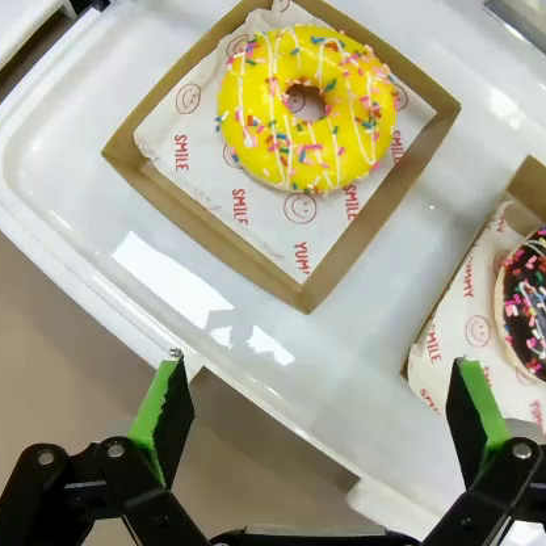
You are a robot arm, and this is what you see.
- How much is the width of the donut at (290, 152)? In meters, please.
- about 0.091 meters
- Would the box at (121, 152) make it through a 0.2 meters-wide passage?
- yes
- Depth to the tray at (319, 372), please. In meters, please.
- about 0.243 meters
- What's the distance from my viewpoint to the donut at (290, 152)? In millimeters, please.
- about 226 millimeters
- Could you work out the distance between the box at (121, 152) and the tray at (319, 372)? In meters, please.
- about 0.152 meters
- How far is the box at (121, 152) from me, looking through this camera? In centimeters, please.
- about 22.9 centimeters
